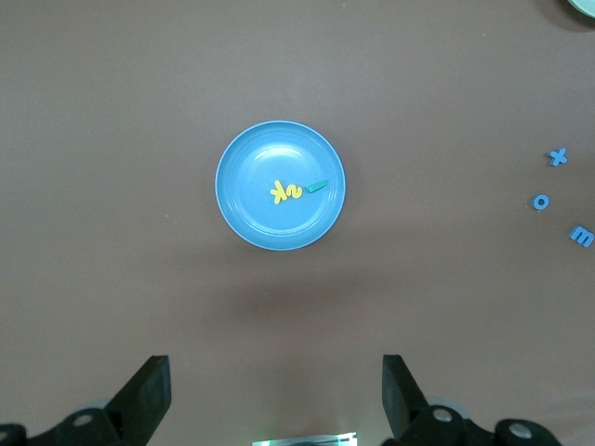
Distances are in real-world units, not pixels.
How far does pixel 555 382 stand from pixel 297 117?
661 millimetres

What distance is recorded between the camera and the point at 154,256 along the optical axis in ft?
1.928

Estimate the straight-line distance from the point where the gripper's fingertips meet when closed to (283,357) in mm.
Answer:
493

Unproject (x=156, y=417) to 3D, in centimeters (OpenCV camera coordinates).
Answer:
(-5.5, 7.3, 13.6)

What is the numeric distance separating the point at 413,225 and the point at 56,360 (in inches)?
25.70

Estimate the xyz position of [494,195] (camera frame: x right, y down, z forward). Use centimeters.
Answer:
(31.5, -5.1, 58.2)

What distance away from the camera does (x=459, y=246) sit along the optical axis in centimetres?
59.8

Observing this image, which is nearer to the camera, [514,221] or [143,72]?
[143,72]

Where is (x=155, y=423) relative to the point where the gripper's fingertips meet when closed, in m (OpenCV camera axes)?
(-0.043, 0.011, -0.032)

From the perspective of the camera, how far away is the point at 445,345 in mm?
632

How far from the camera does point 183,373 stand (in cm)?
63.0

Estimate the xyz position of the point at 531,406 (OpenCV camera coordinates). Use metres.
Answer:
(0.427, 0.332, 0.661)

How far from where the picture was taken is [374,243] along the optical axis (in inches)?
23.35

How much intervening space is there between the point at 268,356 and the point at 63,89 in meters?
0.532

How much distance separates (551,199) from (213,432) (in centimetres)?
71.5

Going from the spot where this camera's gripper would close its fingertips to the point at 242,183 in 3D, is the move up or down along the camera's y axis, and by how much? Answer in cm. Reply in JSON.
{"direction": "up", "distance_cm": 13.0}

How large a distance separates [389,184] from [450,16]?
26.1 cm

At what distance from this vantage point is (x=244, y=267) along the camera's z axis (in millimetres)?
595

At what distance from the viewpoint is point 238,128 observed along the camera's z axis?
1.809 ft

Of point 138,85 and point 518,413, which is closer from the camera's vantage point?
point 138,85

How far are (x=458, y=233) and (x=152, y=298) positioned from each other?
522 millimetres

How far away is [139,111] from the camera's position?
0.542 m

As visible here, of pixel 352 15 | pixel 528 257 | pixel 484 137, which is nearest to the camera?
pixel 352 15

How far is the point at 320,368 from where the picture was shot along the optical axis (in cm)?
63.5

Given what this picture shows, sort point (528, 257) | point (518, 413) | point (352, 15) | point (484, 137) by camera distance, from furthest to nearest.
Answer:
point (518, 413)
point (528, 257)
point (484, 137)
point (352, 15)

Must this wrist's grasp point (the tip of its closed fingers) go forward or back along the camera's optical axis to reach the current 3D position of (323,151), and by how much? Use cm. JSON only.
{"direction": "forward", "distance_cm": 38.4}

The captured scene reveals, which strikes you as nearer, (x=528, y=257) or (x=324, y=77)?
(x=324, y=77)
